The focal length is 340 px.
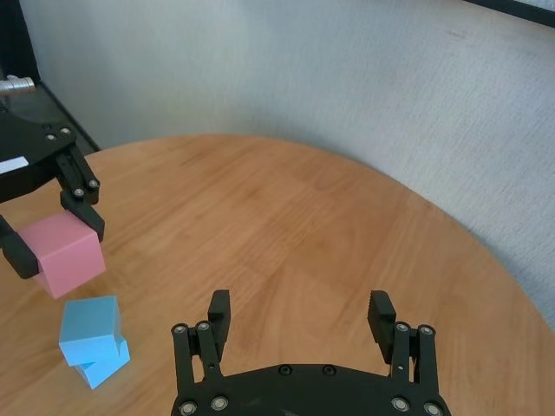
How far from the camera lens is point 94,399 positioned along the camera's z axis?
9.24 inches

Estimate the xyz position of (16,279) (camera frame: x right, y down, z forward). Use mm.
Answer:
(-224, 60, 290)

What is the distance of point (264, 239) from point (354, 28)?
0.331 m

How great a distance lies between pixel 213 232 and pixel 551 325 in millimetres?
434

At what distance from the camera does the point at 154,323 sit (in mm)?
283

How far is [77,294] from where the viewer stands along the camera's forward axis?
0.290 metres

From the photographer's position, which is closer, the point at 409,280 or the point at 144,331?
the point at 144,331

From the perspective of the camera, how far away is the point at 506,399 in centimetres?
28.6

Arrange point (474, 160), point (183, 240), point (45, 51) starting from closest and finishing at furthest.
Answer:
1. point (183, 240)
2. point (474, 160)
3. point (45, 51)

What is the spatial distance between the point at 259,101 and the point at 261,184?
290 millimetres

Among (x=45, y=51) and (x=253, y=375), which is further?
(x=45, y=51)

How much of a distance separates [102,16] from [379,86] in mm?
1012

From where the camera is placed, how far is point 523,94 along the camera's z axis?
36.7cm

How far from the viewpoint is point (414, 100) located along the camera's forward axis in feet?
1.493

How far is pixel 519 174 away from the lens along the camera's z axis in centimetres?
39.6

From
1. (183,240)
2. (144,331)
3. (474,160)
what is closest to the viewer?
(144,331)

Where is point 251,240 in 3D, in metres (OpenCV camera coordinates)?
(-0.029, 0.033, 0.373)

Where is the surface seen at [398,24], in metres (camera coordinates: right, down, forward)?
(0.155, -0.238, 0.435)

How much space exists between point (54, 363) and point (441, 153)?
1.552ft

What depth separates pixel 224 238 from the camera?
0.368m

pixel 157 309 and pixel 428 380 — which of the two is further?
pixel 157 309

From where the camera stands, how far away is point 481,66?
386 millimetres
